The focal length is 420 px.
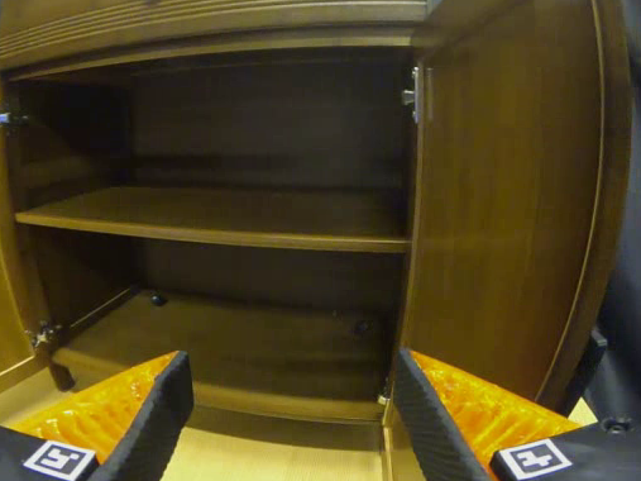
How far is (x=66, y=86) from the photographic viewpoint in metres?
0.53

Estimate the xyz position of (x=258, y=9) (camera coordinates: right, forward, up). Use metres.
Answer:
(-0.056, 0.321, 0.245)

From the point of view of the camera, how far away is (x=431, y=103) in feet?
0.95

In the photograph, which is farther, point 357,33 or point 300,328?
point 300,328

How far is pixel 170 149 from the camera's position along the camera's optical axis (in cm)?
72.5

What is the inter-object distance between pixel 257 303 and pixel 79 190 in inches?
17.16

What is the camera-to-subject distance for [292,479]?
482 millimetres

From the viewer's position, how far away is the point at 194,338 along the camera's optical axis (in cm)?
68.4

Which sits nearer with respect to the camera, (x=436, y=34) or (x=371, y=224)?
(x=436, y=34)

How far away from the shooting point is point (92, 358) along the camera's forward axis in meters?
0.58

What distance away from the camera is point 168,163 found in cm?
73.5

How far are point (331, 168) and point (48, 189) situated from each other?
0.49m

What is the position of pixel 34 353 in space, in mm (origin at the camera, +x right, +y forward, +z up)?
(-463, 529, -234)

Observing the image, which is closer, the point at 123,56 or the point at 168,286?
the point at 123,56

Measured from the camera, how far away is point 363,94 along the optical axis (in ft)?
2.14

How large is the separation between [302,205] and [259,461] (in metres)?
0.43

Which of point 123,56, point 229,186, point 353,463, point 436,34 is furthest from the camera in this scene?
point 229,186

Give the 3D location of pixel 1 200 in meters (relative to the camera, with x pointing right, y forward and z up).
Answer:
(-0.450, 0.443, 0.047)

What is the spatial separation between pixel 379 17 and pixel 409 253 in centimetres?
25.3

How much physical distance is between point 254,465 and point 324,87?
2.293 feet

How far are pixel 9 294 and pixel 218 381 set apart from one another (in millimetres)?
354

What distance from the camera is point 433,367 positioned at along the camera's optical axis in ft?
0.45

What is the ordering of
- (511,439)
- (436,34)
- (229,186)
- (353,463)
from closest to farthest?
(511,439), (436,34), (353,463), (229,186)
